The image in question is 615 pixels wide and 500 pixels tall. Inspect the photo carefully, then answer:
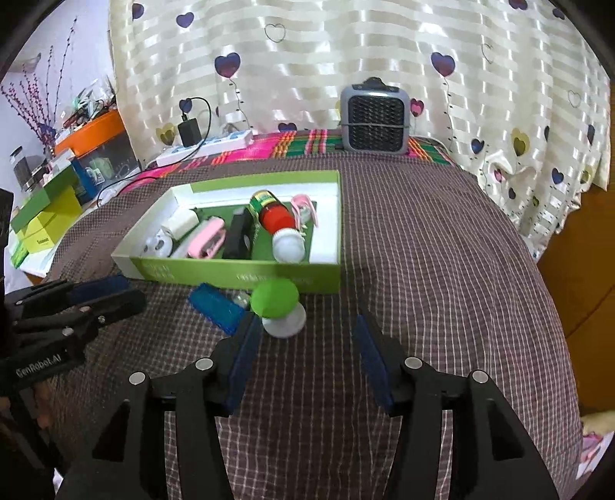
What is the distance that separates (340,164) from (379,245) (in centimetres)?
19.6

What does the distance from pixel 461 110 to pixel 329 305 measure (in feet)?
1.844

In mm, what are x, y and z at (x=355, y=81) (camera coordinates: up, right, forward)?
(387, 110, 406)

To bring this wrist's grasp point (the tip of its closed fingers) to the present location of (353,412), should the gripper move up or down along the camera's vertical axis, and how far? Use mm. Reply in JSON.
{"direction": "down", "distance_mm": 59}

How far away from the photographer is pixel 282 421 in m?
0.121

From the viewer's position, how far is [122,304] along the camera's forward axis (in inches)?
4.60

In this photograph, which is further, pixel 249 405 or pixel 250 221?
pixel 250 221

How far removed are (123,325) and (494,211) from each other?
467 millimetres

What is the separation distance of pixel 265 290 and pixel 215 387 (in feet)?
0.318

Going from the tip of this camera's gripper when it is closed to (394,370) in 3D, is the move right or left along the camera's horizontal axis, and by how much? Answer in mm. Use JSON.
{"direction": "right", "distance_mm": 30}

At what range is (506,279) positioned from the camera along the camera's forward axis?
17.0 cm

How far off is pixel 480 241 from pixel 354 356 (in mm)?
200

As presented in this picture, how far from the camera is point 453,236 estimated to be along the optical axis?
0.224m

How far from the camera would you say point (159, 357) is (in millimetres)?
155

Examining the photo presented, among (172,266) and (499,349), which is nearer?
(499,349)

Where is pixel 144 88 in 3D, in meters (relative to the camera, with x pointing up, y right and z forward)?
(0.467, -0.444, 0.406)

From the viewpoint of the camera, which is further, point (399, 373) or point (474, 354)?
point (474, 354)

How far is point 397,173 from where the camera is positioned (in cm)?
32.9

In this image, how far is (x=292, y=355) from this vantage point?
15.4 centimetres

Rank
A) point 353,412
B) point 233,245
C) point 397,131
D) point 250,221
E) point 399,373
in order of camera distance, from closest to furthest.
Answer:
point 399,373 < point 353,412 < point 233,245 < point 250,221 < point 397,131

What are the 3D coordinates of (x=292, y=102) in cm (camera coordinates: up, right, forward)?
(36.8, -3.2, 47.4)

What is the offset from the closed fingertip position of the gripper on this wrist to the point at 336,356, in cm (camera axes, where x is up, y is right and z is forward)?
(-3.1, 2.0, 2.2)

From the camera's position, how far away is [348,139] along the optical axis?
0.361 m

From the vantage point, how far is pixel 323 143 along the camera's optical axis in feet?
1.469

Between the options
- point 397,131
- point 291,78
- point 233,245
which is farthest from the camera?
point 291,78

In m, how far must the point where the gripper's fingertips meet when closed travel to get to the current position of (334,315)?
0.049

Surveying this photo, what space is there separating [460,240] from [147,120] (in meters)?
0.778
